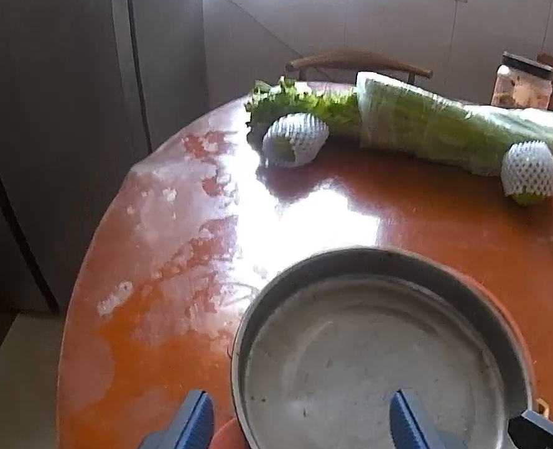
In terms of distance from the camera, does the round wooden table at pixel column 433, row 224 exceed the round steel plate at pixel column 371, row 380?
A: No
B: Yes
B
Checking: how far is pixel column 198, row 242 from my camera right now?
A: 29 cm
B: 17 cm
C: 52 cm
A
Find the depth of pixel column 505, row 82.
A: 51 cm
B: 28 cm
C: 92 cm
A
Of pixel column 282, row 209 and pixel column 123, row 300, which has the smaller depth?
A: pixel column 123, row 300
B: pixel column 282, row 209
A
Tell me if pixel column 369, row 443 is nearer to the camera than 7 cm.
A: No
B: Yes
A
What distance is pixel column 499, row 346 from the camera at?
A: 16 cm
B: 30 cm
A
